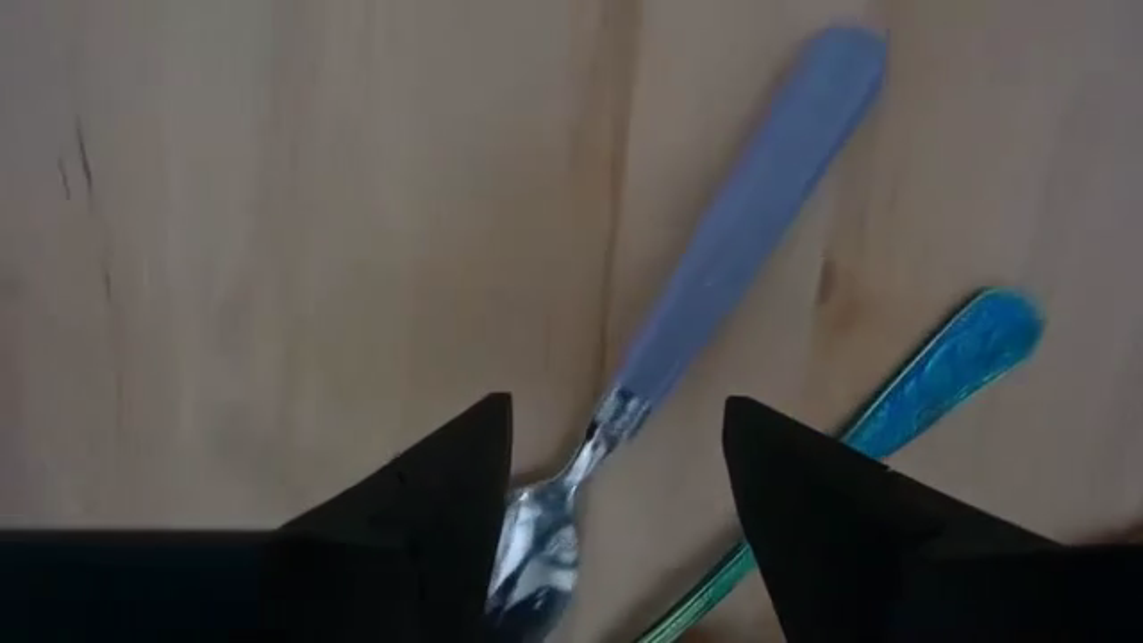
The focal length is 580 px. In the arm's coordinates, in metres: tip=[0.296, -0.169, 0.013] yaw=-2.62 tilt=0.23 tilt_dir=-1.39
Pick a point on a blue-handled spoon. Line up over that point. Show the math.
Blue-handled spoon: pixel (699, 300)
Where the gripper would land: (612, 398)
Gap right in the picture ≈ 0.019 m
Gap up in the picture ≈ 0.023 m
Picture right, in the arm's axes = (cos(yaw), sin(yaw)) = (cos(-2.62), sin(-2.62)) = (-0.867, -0.498)
Picture up, in the arm's axes = (-sin(yaw), cos(yaw)) = (0.498, -0.867)
Move = gap right × picture right + gap up × picture up = 0.019 × (-0.867, -0.498) + 0.023 × (0.498, -0.867) = (-0.005, -0.029) m
New position = tip + move = (0.296, -0.169) + (-0.005, -0.029) = (0.291, -0.198) m
Length of the move = √((-0.005)² + (-0.029)²) = 0.029 m
Already lined up (within 0.02 m)? 0.029 ≥ 0.02, so no
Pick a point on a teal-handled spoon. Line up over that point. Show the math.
Teal-handled spoon: pixel (929, 365)
Where the gripper would land: (612, 398)
Gap right in the picture ≈ 0.075 m
Gap up in the picture ≈ 0.006 m
Picture right, in the arm's axes = (cos(yaw), sin(yaw)) = (cos(-2.62), sin(-2.62)) = (-0.867, -0.498)
Picture up, in the arm's axes = (-sin(yaw), cos(yaw)) = (0.498, -0.867)
Move = gap right × picture right + gap up × picture up = 0.075 × (-0.867, -0.498) + 0.006 × (0.498, -0.867) = (-0.062, -0.043) m
New position = tip + move = (0.296, -0.169) + (-0.062, -0.043) = (0.234, -0.212) m
Length of the move = √((-0.062)² + (-0.043)²) = 0.075 m
Already lined up (within 0.02 m)? 0.075 ≥ 0.02, so no
